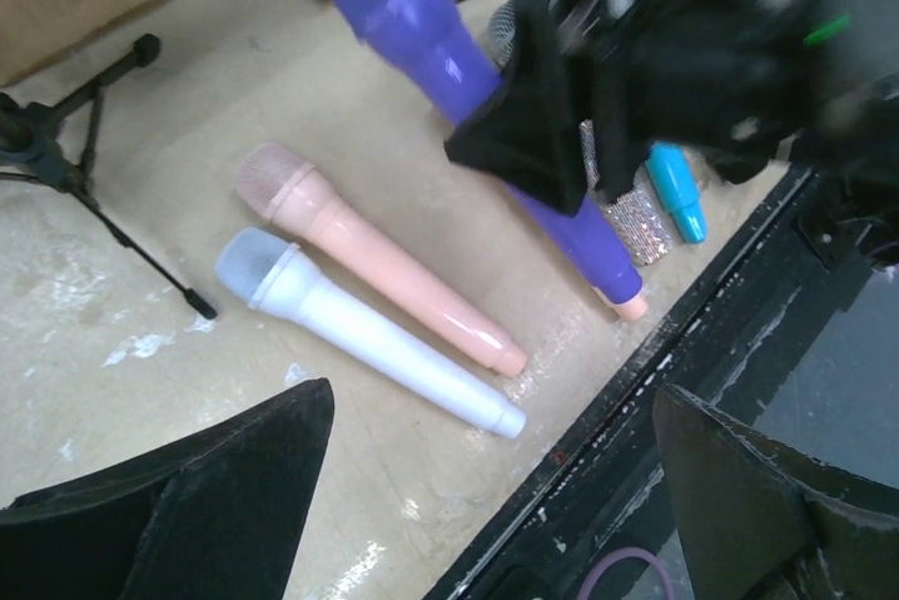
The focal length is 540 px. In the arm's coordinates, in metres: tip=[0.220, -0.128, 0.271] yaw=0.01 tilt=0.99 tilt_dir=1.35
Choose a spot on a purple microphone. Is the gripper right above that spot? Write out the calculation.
Purple microphone: at (413, 31)
Where the gripper would land: (392, 374)
Gap right in the image ≈ -0.016 m, ignoring height (the point only appears right of the landing spot because of the viewpoint)
Gap up in the image ≈ 0.147 m
Image right, in the arm's axes = (cos(yaw), sin(yaw)) = (cos(0.01), sin(0.01)) = (1.000, 0.010)
Image up, in the arm's axes = (-sin(yaw), cos(yaw)) = (-0.010, 1.000)
Move = gap right * image right + gap up * image up = -0.016 * (1.000, 0.010) + 0.147 * (-0.010, 1.000) = (-0.017, 0.147) m
New position = tip + move = (0.220, -0.128) + (-0.017, 0.147) = (0.203, 0.019) m
Length of the move = sqrt((-0.017)^2 + 0.147^2) = 0.148 m
Lined up (within 0.02 m)? 0.148 >= 0.02, so no
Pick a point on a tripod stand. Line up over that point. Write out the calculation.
Tripod stand: at (19, 128)
Where the gripper would land: (392, 374)
Gap right in the image ≈ -0.182 m
Gap up in the image ≈ 0.114 m
Image right, in the arm's axes = (cos(yaw), sin(yaw)) = (cos(0.01), sin(0.01)) = (1.000, 0.010)
Image up, in the arm's axes = (-sin(yaw), cos(yaw)) = (-0.010, 1.000)
Move = gap right * image right + gap up * image up = -0.182 * (1.000, 0.010) + 0.114 * (-0.010, 1.000) = (-0.183, 0.112) m
New position = tip + move = (0.220, -0.128) + (-0.183, 0.112) = (0.037, -0.016) m
Length of the move = sqrt((-0.183)^2 + 0.112^2) = 0.215 m
Already lined up (within 0.02 m)? 0.215 >= 0.02, so no
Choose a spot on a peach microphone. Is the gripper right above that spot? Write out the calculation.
Peach microphone: at (281, 184)
Where the gripper would land: (392, 374)
Gap right in the image ≈ -0.075 m
Gap up in the image ≈ 0.116 m
Image right, in the arm's axes = (cos(yaw), sin(yaw)) = (cos(0.01), sin(0.01)) = (1.000, 0.010)
Image up, in the arm's axes = (-sin(yaw), cos(yaw)) = (-0.010, 1.000)
Move = gap right * image right + gap up * image up = -0.075 * (1.000, 0.010) + 0.116 * (-0.010, 1.000) = (-0.076, 0.115) m
New position = tip + move = (0.220, -0.128) + (-0.076, 0.115) = (0.144, -0.013) m
Length of the move = sqrt((-0.076)^2 + 0.115^2) = 0.138 m
Lined up (within 0.02 m)? 0.138 >= 0.02, so no
